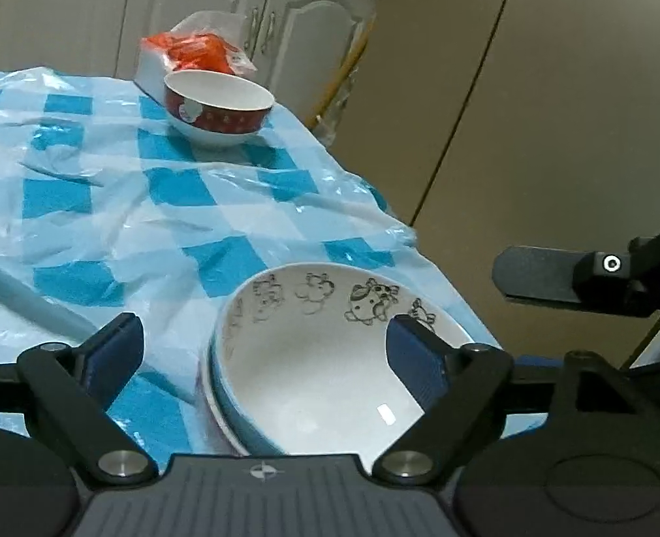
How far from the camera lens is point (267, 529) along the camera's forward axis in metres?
0.051

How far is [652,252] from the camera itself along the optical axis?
105 millimetres

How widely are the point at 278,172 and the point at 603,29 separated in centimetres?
47.5

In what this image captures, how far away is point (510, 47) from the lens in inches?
25.08

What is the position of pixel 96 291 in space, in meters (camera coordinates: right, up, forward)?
(-0.118, -0.014, 0.226)

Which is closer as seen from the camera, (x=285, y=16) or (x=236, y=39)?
(x=236, y=39)

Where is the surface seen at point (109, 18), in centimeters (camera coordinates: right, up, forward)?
(-51.6, 58.5, 94.4)

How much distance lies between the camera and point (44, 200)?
0.884 feet

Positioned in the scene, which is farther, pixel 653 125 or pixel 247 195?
pixel 653 125

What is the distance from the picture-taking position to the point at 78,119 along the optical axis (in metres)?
0.369

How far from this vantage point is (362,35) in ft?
4.105

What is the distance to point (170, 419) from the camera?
0.625 feet

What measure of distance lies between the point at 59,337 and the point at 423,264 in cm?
25.1

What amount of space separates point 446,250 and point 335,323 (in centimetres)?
61.4

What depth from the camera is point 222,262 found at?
0.289 meters

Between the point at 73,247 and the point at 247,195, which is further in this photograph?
the point at 247,195

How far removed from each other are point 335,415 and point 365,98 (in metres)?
0.879
